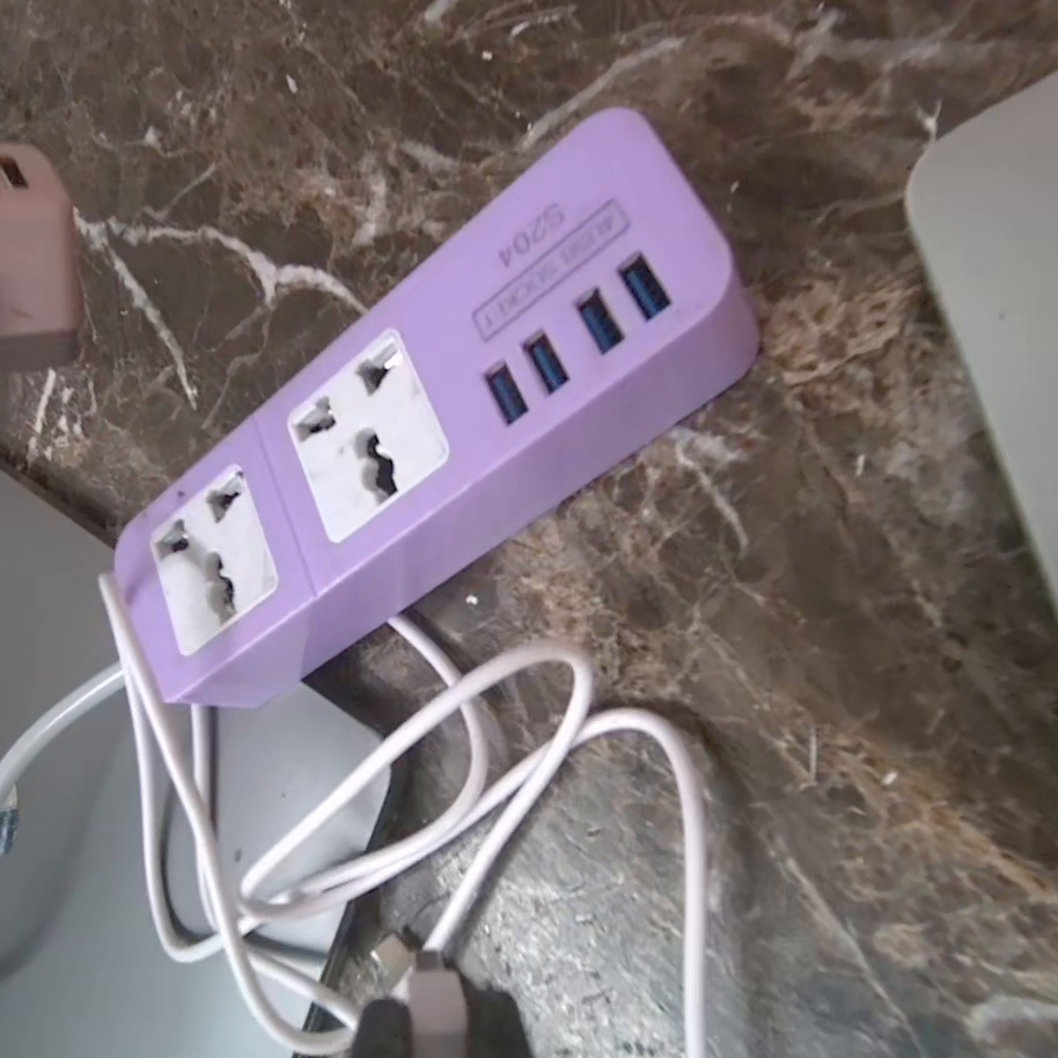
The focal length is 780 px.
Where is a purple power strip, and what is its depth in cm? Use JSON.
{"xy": [571, 323], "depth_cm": 15.0}
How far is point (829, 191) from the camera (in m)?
0.157
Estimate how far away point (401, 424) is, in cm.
16.7
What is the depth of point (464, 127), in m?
0.207
